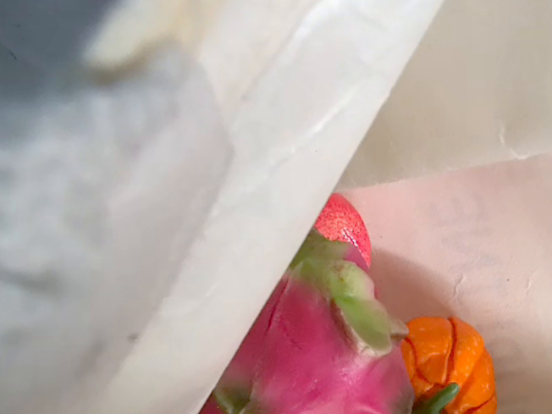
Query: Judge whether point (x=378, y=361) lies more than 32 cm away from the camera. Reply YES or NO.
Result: NO
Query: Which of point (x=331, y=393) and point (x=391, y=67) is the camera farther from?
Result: point (x=331, y=393)
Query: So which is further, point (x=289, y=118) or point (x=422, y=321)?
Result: point (x=422, y=321)
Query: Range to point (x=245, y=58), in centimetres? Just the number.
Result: 6.8
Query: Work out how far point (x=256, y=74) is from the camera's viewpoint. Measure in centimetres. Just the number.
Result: 7.0
